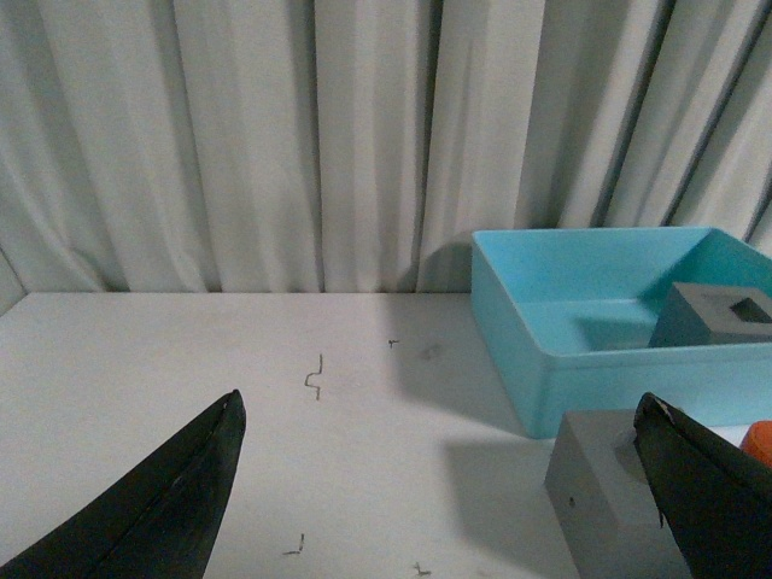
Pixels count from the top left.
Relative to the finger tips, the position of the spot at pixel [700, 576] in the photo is lower.
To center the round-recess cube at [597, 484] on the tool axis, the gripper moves 122 millimeters right and 179 millimeters down.
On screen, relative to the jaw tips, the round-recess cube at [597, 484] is lower.
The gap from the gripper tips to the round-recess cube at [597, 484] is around 247 millimeters.
